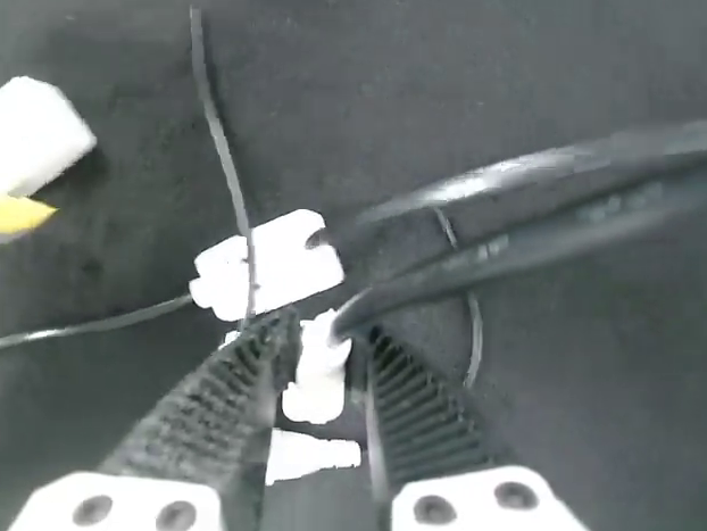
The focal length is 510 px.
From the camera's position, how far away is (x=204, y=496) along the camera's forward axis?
0.08 metres

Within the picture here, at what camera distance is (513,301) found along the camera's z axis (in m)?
0.21

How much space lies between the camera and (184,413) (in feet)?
0.31

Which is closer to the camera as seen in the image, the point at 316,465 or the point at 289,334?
the point at 289,334

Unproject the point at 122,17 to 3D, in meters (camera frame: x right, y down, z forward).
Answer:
(-0.095, -0.102, 0.214)

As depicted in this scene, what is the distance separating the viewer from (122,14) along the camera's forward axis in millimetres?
214

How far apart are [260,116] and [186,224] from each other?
0.177 feet

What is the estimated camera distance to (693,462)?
0.675 feet

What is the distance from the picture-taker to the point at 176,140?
214mm

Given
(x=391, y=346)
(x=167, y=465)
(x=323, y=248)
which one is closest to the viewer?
(x=167, y=465)

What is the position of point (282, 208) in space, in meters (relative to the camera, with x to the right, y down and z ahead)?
(-0.029, -0.023, 0.212)

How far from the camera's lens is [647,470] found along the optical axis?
207 millimetres

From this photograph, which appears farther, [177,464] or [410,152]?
[410,152]

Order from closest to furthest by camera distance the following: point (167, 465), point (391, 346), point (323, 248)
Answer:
1. point (167, 465)
2. point (391, 346)
3. point (323, 248)

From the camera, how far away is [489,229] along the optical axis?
209 mm

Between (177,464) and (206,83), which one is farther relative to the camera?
(206,83)

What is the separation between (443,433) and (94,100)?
0.20 m

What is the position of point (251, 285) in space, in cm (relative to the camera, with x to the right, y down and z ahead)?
(-4.0, 0.8, 20.0)

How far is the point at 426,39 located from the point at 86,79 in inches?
5.56

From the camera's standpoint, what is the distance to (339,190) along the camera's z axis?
0.21m

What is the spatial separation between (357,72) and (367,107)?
1.5 centimetres

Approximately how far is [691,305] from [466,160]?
0.11 meters

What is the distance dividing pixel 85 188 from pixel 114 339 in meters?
0.06
